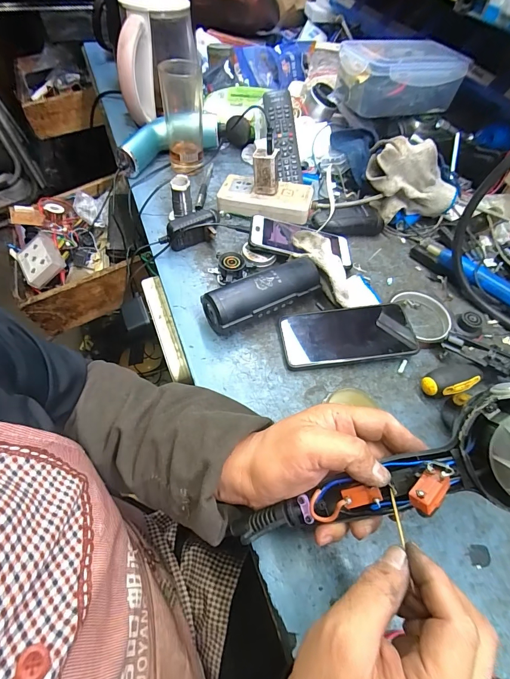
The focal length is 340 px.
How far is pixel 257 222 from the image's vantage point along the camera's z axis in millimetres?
507

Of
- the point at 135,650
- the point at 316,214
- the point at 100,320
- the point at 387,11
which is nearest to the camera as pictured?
the point at 135,650

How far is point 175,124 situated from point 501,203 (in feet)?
1.97

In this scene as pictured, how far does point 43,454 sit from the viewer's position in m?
0.22

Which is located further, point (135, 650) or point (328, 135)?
point (328, 135)

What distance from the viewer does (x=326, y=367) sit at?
40.7 centimetres

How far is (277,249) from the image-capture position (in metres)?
0.49

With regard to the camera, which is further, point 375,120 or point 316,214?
point 375,120

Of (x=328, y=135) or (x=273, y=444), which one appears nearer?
(x=273, y=444)

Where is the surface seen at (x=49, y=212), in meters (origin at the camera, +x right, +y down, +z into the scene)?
(-0.457, -0.284, 0.754)

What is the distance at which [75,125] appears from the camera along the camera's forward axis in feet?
3.61

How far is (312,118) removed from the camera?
0.66 metres

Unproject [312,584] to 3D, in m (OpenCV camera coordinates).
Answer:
(0.049, 0.207, 0.287)

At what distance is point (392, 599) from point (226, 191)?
54.9 cm

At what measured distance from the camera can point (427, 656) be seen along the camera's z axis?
17.7 centimetres

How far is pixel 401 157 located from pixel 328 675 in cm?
59.3

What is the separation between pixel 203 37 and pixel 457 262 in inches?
33.70

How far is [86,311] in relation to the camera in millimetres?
661

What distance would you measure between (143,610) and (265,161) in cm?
54.6

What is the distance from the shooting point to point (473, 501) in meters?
0.34

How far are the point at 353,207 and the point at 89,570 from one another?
1.836 feet

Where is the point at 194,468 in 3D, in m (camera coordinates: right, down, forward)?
(-0.047, 0.101, 0.265)

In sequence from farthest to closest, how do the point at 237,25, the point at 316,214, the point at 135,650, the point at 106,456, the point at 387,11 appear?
1. the point at 237,25
2. the point at 387,11
3. the point at 316,214
4. the point at 106,456
5. the point at 135,650
